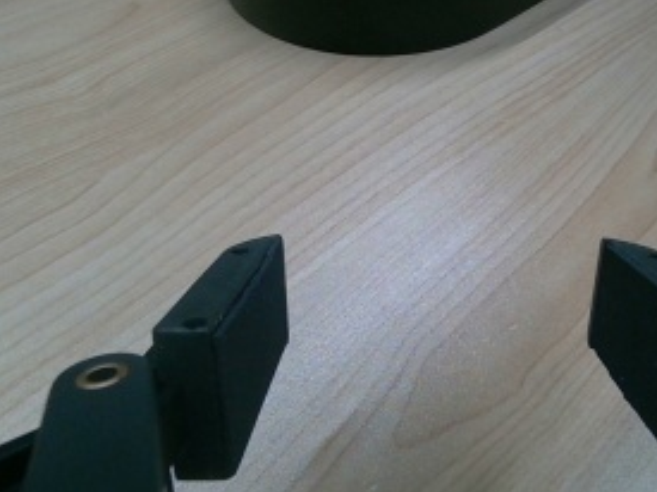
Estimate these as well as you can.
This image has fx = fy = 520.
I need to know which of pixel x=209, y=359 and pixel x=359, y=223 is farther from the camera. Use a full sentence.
In this photo, of pixel x=209, y=359 and pixel x=359, y=223, the more distant one is pixel x=359, y=223.
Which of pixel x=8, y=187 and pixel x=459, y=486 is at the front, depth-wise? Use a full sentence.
Between pixel x=8, y=187 and pixel x=459, y=486, the one that comes first in depth is pixel x=459, y=486.
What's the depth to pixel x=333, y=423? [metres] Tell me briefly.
Judging by eye, pixel x=333, y=423 is 0.126 metres from the camera.
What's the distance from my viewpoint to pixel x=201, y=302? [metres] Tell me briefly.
In camera coordinates, pixel x=201, y=302 has a depth of 0.076 metres.
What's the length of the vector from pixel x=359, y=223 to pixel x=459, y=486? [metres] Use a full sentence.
Pixel x=459, y=486 lies at a distance from pixel x=359, y=223 of about 0.080 metres.
